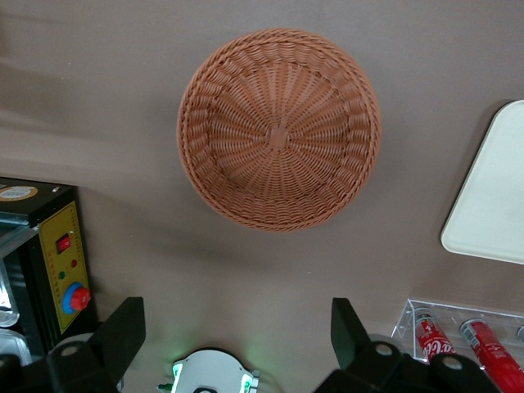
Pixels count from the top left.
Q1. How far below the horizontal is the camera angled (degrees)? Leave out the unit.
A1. 66

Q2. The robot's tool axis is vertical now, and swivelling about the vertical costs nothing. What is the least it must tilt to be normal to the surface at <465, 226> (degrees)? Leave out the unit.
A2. 0

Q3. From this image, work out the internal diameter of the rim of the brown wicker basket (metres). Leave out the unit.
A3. 0.27

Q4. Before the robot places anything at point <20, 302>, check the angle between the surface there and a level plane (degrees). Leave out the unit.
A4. 19

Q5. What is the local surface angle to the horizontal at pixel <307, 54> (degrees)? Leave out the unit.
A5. 60

